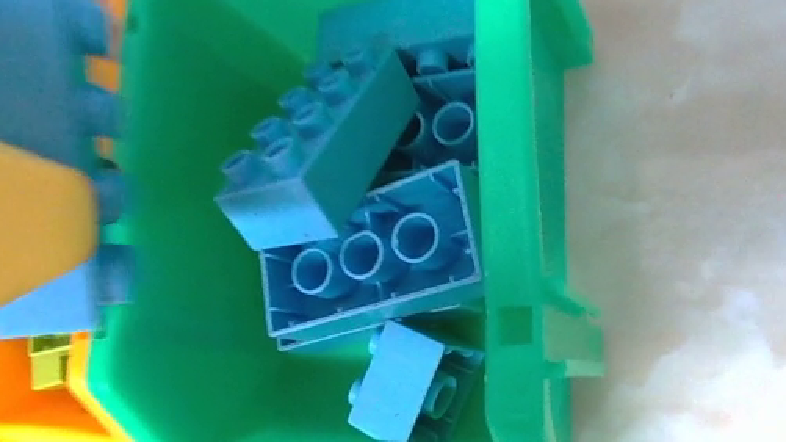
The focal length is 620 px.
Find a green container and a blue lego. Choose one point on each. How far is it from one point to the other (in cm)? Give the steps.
Green container: at (240, 417), depth ≈ 19.3 cm
Blue lego: at (292, 192), depth ≈ 14.7 cm
Offset across the image ≈ 6.8 cm
Depth offset = 19.3 - 14.7 = 4.6 cm
Straight-line distance = √(offset across the image² + depth offset²) = √(6.8² + 4.6²) = 8.2 cm
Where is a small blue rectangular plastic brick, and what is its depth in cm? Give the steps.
Pixel: (403, 257)
Edges: (360, 206), (388, 320)
Span in the image = √((388 - 360)² + (320 - 206)²) = 117 px
True span ≈ 3.2 cm
Distance = focal length × true span / span in the image = 620 × 3.2 / 117 = 17.0 cm
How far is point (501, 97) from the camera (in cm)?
11.7
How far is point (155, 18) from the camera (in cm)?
18.1
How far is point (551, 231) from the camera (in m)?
0.171
